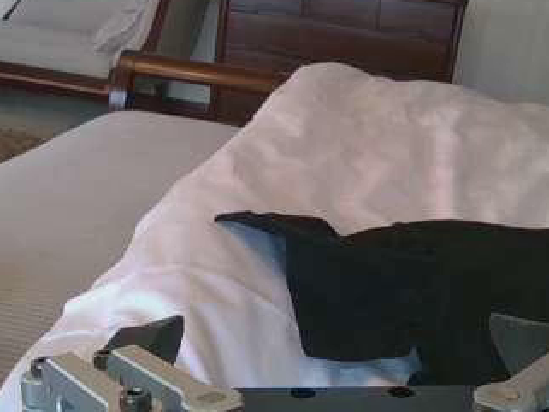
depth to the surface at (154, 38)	120.6 inches
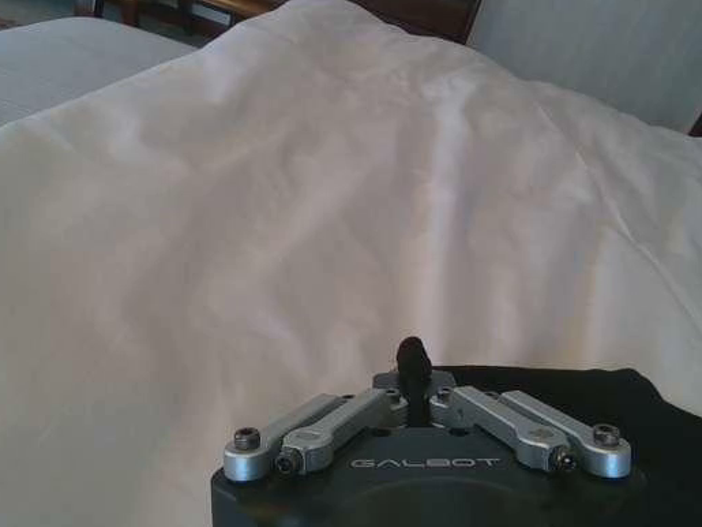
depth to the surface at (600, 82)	123.1 inches
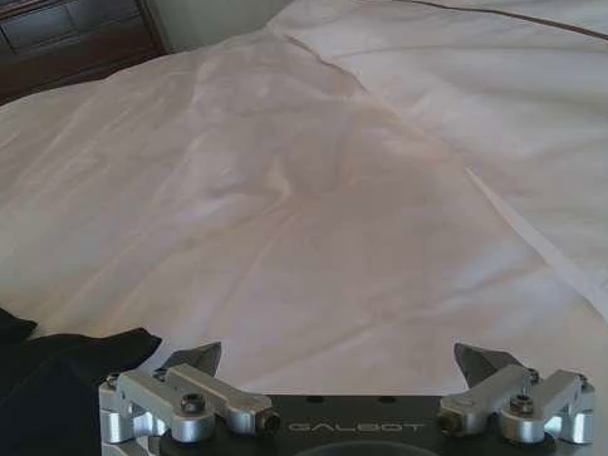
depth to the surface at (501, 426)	4.7 inches
